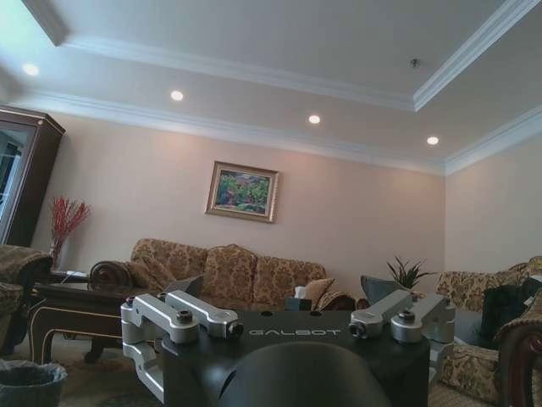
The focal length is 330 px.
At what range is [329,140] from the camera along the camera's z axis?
13.330 feet

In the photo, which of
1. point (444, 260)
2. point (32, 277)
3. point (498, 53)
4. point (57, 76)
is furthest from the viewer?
point (444, 260)

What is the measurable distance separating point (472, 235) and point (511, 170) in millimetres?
762

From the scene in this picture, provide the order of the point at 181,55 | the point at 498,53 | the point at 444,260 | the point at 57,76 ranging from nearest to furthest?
the point at 498,53
the point at 181,55
the point at 57,76
the point at 444,260

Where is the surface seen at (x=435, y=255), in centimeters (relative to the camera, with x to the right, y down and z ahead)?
(200.2, 59.8, 391.4)

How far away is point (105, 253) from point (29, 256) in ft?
4.68

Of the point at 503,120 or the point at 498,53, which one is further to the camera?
the point at 503,120

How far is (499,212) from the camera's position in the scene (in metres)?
3.24

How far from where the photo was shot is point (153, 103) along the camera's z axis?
12.284 feet

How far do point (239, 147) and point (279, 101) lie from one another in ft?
2.74

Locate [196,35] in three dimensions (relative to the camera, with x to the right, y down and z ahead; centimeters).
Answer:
(-59.5, -142.1, 274.5)

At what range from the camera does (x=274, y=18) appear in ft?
8.10

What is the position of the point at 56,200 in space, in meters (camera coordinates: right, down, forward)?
(-2.150, -0.050, 3.343)

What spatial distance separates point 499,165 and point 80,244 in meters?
4.42

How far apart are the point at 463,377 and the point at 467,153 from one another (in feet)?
10.05

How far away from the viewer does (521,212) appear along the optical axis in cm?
298.2

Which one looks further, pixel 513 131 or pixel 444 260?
pixel 444 260

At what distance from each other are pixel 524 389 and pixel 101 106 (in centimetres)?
430.9

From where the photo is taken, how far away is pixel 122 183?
3.69m

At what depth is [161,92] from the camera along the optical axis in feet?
11.47

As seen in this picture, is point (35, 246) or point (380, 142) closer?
point (35, 246)

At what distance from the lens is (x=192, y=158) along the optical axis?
3852 mm

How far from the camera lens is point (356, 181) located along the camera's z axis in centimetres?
402.3
